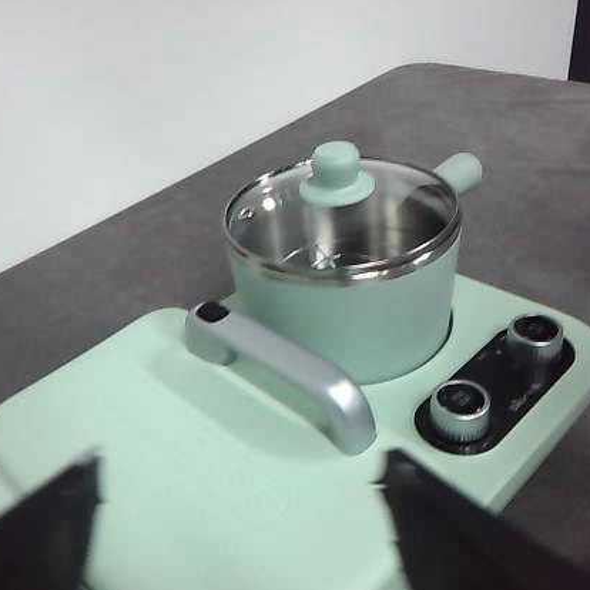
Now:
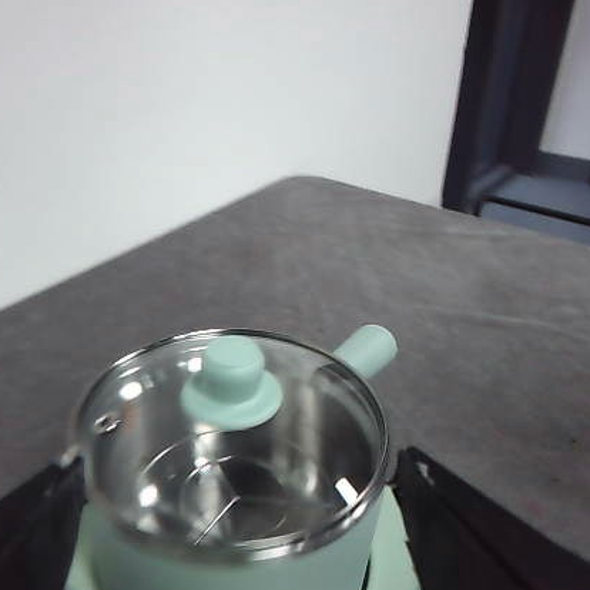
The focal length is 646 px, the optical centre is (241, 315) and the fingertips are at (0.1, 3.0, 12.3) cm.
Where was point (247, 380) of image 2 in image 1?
[346, 168]
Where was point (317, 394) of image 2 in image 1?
[405, 197]
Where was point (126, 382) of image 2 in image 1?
[264, 197]
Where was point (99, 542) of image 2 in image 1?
[251, 288]
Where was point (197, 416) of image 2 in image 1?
[311, 202]
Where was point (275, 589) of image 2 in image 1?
[375, 306]
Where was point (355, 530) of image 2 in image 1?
[427, 270]
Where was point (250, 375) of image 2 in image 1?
[348, 164]
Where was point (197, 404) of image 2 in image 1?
[311, 194]
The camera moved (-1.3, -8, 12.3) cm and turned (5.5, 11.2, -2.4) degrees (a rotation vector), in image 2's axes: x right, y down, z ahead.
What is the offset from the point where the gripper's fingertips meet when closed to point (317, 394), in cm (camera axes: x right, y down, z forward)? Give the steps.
Match in image 1: (405, 197)
Lens distortion: small
Corrected for the turn = (405, 197) rotated by (-5.5, -11.2, 2.4) degrees = (277, 267)
Disparity in y = 267 - 394 = -127 px
Pixels from centre = 267 - 315 = -48 px
Depth = (focal length × move down - pixels from centre × move ahead) / disparity = (646 × (-8) - (-48) × 12.3) / (-127) = (-5168 - (-590.4)) / (-127) = -4577.6 / (-127) = 36.0 cm
Right of the camera = (x - centre x) × depth / focal length = (317 - 241) × 36.0 / 646 = 4.2 cm
Down from the camera = (y - centre y) × depth / focal length = (394 - 315) × 36.0 / 646 = 4.4 cm
Offset = (right, down, depth) - fingertips = (4.2, 4.4, 36.0) - (0.1, 3.0, 12.3) = (4.1, 1.4, 23.7) cm
Is that point where the fingertips would close? no
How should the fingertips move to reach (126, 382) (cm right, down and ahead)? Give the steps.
Match in image 1: (264, 197)
Lens distortion: small
Corrected for the turn = (264, 197) rotated by (-5.5, -11.2, 2.4) degrees = (141, 258)
Disparity in y = 258 - 382 = -124 px
Pixels from centre = 258 - 315 = -57 px
Depth = (focal length × move down - pixels from centre × move ahead) / disparity = (646 × (-8) - (-57) × 12.3) / (-124) = (-5168 - (-701.1)) / (-124) = -4466.9 / (-124) = 36.0 cm
Right of the camera = (x - centre x) × depth / focal length = (126 - 241) × 36.0 / 646 = -6.4 cm
Down from the camera = (y - centre y) × depth / focal length = (382 - 315) × 36.0 / 646 = 3.7 cm
Offset = (right, down, depth) - fingertips = (-6.4, 3.7, 36.0) - (0.1, 3.0, 12.3) = (-6.5, 0.7, 23.7) cm
Is that point where the fingertips would close? no
